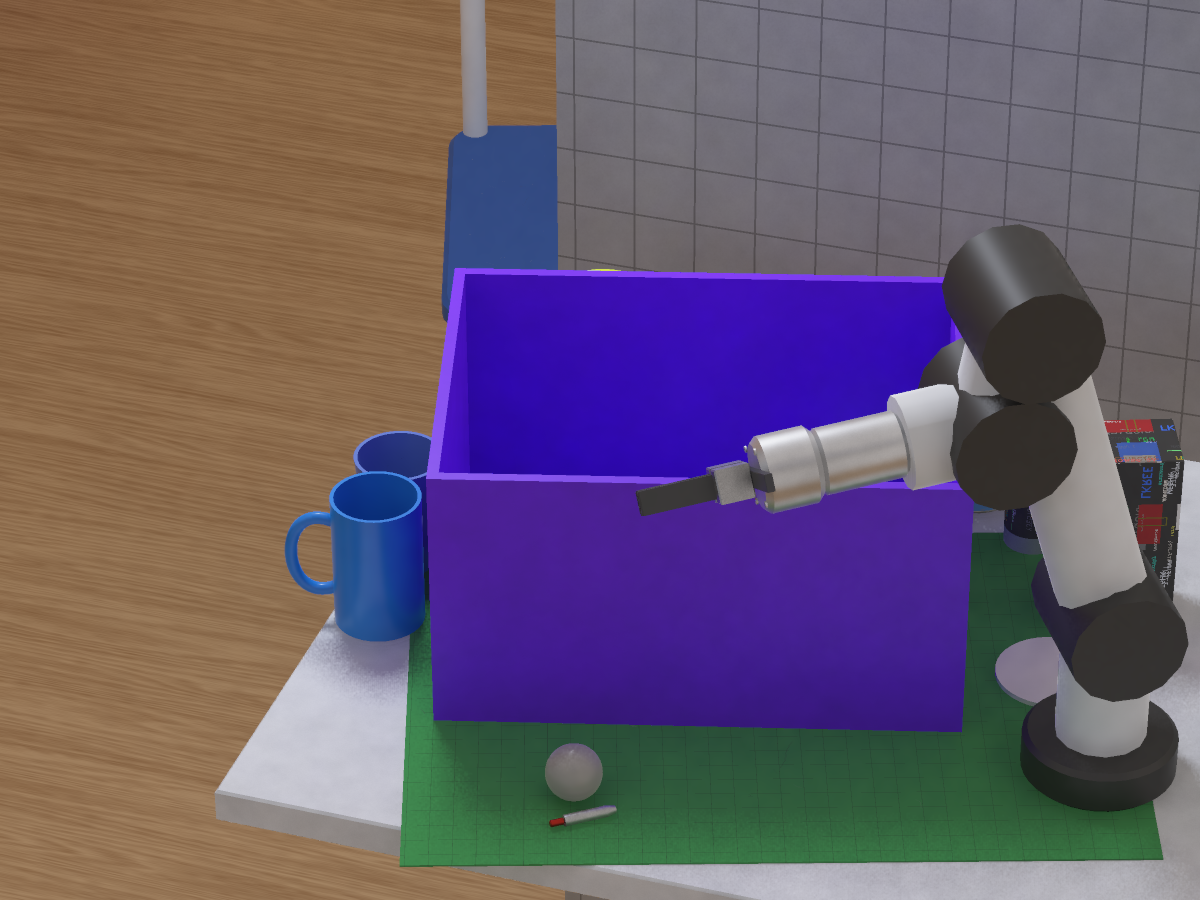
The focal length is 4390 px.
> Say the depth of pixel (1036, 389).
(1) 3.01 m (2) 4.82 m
(1)
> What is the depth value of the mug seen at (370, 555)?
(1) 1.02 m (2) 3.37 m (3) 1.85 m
(2)
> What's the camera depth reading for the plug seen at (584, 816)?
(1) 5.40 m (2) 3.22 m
(2)
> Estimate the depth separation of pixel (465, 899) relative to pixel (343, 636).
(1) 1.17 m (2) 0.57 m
(1)
